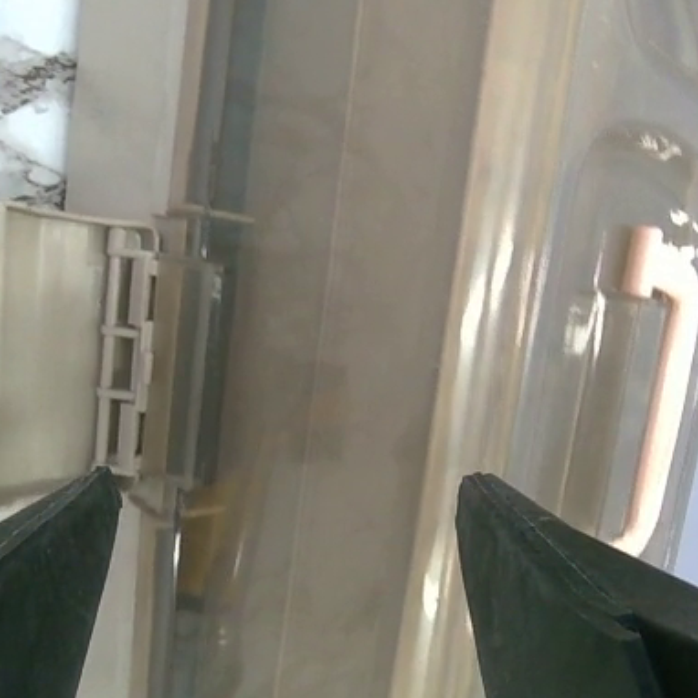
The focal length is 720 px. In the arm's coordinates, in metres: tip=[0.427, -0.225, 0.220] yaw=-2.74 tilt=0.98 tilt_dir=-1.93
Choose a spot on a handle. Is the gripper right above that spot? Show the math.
Handle: at (655, 267)
Going straight down, the gripper lands at: (57, 408)
Offset right in the picture ≈ 0.141 m
Offset up in the picture ≈ 0.041 m
Picture right, in the arm's axes = (cos(yaw), sin(yaw)) = (cos(-2.74), sin(-2.74)) = (-0.920, -0.391)
Picture up, in the arm's axes = (-sin(yaw), cos(yaw)) = (0.391, -0.920)
Move = offset right * picture right + offset up * picture up = 0.141 * (-0.920, -0.391) + 0.041 * (0.391, -0.920) = (-0.114, -0.093) m
Target = tip + move = (0.427, -0.225) + (-0.114, -0.093) = (0.313, -0.318) m
Length of the move = sqrt((-0.114)^2 + (-0.093)^2) = 0.147 m
Lined up (within 0.02 m)? 0.147 >= 0.02, so no
